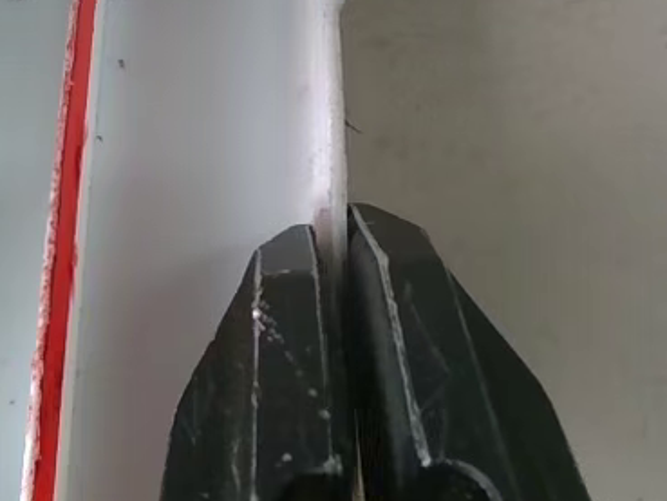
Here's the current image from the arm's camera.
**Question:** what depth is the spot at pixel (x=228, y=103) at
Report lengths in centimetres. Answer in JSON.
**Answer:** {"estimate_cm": 11.5}

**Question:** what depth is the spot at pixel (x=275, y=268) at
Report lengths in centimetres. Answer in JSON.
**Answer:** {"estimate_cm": 8.2}

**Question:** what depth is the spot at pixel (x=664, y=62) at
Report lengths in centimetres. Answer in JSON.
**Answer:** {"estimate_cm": 12.0}

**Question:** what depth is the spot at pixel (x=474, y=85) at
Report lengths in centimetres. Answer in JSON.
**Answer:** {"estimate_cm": 11.5}

